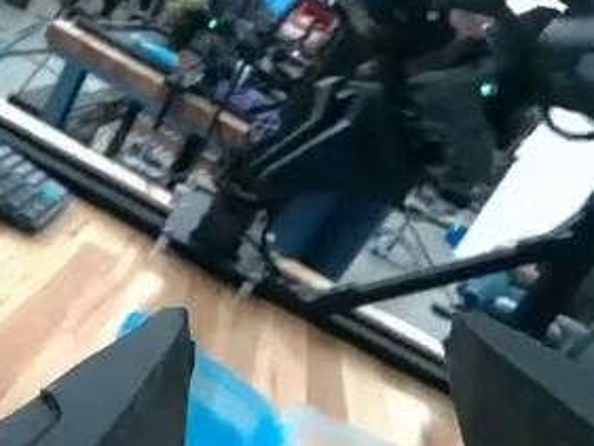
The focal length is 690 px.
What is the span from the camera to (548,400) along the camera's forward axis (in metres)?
0.077

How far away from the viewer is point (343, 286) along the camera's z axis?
0.823 meters

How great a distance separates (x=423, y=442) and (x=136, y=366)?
0.657 meters

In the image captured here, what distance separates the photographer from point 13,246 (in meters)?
0.602

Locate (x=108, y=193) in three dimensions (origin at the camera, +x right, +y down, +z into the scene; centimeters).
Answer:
(-22.1, -3.5, 79.6)

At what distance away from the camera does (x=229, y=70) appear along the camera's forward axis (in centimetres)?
182.5

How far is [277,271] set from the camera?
823mm

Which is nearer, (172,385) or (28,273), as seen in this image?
(172,385)

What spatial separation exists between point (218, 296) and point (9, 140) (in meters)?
0.300

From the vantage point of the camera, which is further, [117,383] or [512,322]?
[512,322]

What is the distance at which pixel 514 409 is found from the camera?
0.279ft

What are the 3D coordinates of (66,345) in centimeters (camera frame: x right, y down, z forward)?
(-17.4, 9.2, 50.8)

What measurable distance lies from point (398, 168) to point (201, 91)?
58.97 inches

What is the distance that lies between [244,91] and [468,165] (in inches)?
61.77

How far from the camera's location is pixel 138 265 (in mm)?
707

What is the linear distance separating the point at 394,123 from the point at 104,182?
507 mm

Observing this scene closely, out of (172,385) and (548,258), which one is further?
(548,258)

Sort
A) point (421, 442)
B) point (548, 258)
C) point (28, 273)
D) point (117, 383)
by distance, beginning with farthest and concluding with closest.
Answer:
point (548, 258) > point (421, 442) > point (28, 273) > point (117, 383)

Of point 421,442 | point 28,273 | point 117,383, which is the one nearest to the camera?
point 117,383

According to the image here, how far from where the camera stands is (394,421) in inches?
27.51

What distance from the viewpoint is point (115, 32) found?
1.992m

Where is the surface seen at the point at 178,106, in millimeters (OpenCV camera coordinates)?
(-315, -307, 1806)

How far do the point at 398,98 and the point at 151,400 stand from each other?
35.5 cm
